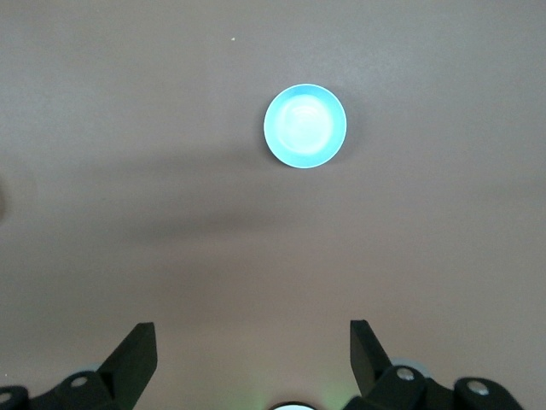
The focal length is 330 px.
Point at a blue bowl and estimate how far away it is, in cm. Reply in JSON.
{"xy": [304, 125], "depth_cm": 51.5}
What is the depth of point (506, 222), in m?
0.55
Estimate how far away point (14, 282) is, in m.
0.62
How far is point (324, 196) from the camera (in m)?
0.55
